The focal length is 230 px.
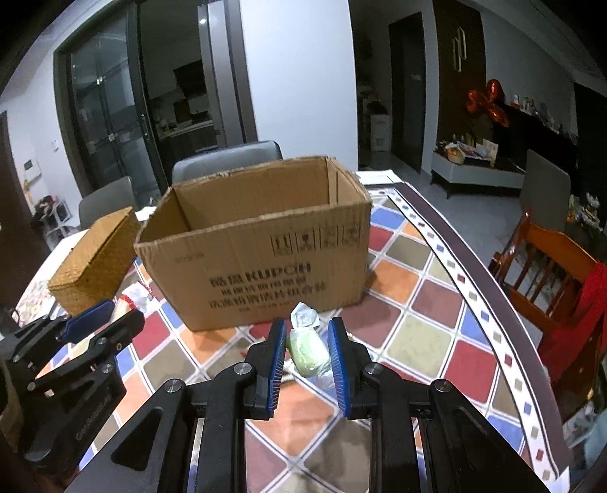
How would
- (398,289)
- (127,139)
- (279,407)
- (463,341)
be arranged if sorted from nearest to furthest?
(279,407)
(463,341)
(398,289)
(127,139)

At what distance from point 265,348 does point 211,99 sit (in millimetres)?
1684

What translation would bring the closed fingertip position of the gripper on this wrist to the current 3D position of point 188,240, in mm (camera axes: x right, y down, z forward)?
(-103, -54, 54)

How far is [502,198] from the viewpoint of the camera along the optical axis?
197.6 centimetres

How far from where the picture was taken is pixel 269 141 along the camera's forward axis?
639 millimetres

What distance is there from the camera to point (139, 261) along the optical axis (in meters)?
0.42

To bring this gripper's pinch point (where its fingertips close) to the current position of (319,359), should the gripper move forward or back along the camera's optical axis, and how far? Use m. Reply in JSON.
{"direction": "back", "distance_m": 0.027}

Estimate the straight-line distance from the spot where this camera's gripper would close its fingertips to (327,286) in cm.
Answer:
12.7

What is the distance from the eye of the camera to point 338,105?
1108mm

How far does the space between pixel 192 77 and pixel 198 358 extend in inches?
147.29

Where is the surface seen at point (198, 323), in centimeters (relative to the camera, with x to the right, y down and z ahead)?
(-13.6, 7.8, 26.4)

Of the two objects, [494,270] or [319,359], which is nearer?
[319,359]

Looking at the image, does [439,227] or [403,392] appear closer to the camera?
[403,392]

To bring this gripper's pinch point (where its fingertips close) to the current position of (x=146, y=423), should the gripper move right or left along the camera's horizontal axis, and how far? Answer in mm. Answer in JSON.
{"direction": "left", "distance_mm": 48}

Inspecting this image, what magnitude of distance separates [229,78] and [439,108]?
1.92 metres

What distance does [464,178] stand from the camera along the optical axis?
177.4 centimetres

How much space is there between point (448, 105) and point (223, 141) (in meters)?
2.12

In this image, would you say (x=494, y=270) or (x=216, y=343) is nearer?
(x=216, y=343)

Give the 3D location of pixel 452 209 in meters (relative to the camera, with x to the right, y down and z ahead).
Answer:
(1.315, -0.466, 1.796)

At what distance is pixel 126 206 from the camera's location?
69.9cm

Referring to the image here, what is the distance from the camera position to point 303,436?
179 mm

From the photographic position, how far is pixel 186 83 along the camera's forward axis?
7.692ft

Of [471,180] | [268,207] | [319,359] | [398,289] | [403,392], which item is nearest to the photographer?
[403,392]

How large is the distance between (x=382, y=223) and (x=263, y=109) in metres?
1.09

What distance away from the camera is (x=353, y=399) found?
6.3 cm

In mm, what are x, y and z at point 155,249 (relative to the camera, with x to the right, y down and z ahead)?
(-138, -11, 181)

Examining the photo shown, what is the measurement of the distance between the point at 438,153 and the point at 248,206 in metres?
2.36
